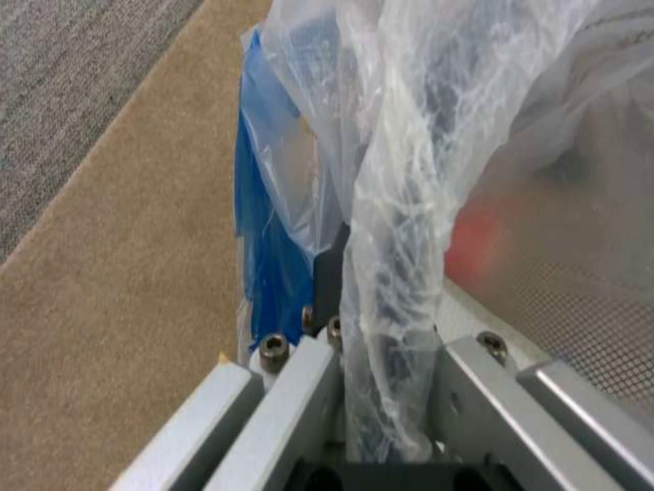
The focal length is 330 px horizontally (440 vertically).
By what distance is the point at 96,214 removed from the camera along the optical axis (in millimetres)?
426

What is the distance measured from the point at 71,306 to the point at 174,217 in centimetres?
14.1

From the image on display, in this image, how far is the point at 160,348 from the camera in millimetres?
405

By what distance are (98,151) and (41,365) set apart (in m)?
0.213

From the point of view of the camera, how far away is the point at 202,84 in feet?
1.685

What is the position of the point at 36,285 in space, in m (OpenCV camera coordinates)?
(-0.344, 0.034, 0.389)

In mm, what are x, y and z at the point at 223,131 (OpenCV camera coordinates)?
(-156, -131, 502)

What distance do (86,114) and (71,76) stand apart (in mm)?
52

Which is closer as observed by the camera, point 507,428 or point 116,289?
point 507,428

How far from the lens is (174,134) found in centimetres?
48.0

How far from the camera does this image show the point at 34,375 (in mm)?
367

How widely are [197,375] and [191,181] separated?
20.0 centimetres

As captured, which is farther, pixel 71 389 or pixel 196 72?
pixel 196 72

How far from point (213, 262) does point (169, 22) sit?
0.314 metres

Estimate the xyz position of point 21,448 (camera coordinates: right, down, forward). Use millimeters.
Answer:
(-324, 160, 349)

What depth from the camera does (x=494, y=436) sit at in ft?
0.237

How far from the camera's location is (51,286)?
393 mm

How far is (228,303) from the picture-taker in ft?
1.441

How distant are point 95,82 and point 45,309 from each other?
24.9cm

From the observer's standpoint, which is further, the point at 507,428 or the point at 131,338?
the point at 131,338

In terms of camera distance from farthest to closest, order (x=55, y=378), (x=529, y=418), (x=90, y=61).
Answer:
(x=90, y=61) > (x=55, y=378) > (x=529, y=418)

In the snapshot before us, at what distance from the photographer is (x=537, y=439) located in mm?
64

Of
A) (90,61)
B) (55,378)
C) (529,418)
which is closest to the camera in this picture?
(529,418)
